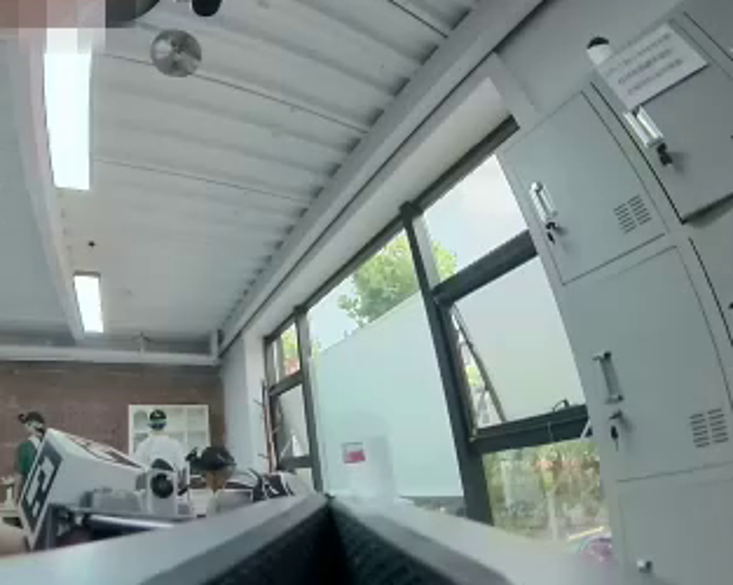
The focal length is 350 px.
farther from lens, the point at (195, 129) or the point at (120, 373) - The point at (120, 373)
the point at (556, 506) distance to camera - 1.4 m
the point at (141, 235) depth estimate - 2.6 m
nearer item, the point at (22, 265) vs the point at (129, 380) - The point at (22, 265)
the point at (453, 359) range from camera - 2.0 m
